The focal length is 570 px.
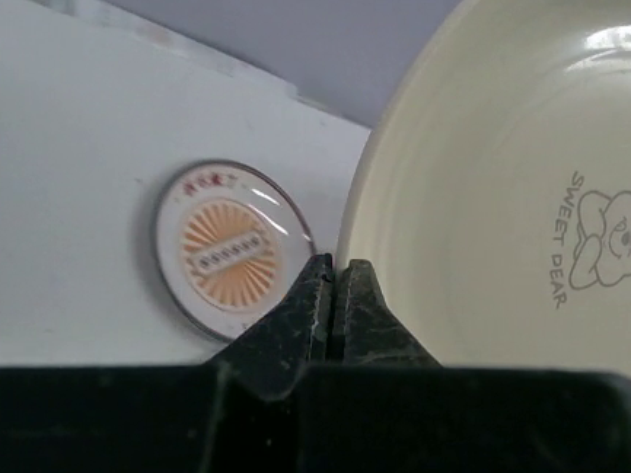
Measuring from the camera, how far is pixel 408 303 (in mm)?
163

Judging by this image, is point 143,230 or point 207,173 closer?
point 143,230

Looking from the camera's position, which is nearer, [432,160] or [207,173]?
[432,160]

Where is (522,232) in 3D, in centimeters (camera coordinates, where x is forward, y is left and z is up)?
(16.9, -6.3, 0.1)

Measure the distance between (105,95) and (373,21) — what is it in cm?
32.8

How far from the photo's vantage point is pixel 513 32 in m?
0.144

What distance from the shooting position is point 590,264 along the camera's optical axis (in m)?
0.179

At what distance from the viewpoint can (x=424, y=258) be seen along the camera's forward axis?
16.2 centimetres

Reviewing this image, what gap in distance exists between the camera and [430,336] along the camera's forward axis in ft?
0.551

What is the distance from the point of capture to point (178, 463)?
0.119ft

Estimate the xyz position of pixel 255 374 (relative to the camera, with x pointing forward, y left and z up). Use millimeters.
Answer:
(77, 8, -18)

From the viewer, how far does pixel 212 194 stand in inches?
23.79

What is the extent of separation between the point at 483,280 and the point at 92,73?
0.507 meters

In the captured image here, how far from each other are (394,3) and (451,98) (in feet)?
1.877

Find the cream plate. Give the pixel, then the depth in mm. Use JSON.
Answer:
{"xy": [608, 172], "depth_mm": 170}

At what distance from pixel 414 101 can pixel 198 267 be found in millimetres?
453

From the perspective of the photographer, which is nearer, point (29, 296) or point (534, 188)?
point (534, 188)

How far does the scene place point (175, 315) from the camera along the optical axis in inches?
21.08
